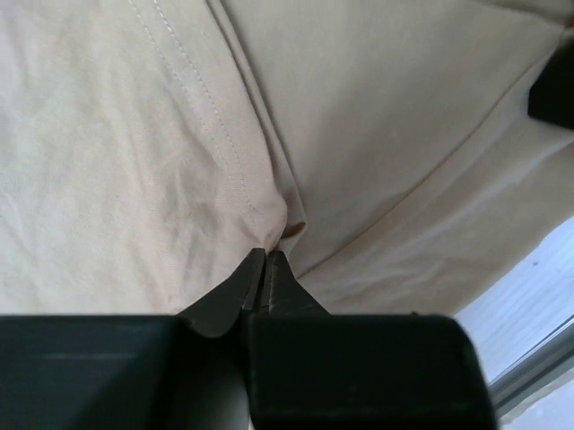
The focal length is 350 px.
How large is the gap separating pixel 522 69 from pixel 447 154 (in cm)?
3.8

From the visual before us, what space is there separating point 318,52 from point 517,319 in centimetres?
16.6

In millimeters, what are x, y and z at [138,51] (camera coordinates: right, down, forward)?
(-52, -62, 129)

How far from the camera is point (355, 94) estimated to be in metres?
0.133

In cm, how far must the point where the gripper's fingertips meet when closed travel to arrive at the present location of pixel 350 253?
3.9

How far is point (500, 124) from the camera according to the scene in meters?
0.136

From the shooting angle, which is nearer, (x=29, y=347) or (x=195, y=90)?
(x=29, y=347)

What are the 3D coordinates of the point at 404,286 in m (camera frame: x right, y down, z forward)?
(0.060, 0.033, 0.169)

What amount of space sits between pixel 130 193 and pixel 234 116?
0.059 meters

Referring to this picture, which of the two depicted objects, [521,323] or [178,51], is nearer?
[521,323]

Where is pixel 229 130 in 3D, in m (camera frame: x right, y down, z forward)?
(-0.020, -0.035, 0.140)

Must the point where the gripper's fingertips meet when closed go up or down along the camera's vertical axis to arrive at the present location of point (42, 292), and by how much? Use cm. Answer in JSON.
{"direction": "down", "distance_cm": 2.2}

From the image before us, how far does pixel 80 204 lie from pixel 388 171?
13.7 centimetres

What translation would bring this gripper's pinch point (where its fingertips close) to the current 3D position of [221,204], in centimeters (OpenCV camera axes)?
(-2.0, -2.3, 0.4)

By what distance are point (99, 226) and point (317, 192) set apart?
0.336 feet

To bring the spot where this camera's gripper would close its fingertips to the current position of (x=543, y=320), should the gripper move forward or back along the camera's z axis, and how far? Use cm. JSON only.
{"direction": "forward", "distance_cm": 3.1}

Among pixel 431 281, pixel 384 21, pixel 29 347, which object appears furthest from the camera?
pixel 431 281

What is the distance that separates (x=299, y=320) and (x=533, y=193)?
0.499ft

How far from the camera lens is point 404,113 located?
0.444ft

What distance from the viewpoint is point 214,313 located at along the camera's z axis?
3.29 inches

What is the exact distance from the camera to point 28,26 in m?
0.126

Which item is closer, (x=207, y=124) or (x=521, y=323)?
(x=521, y=323)

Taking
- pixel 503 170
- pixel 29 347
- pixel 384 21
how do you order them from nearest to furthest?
pixel 29 347 → pixel 384 21 → pixel 503 170

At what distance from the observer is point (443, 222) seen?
15.2 cm

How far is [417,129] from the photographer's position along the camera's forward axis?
13.8 centimetres

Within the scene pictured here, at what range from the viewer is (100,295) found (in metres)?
0.183

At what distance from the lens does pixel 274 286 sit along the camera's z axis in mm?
103
